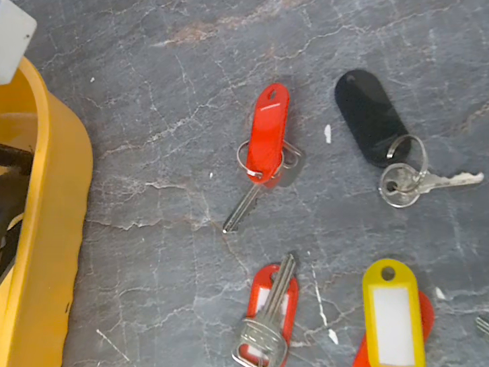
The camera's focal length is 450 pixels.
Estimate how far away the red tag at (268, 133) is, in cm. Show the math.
Actual span ≈ 4.8 cm
Edge pixels: (260, 183), (277, 83)
Span in the image = √((277 - 260)² + (183 - 83)²) = 101 px
Distance from the camera = focal length · actual span / span in the image = 450 · 4.8 / 101 = 21.4 cm
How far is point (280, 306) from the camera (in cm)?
21.4
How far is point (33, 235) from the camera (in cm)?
20.2
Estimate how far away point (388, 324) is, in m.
0.193
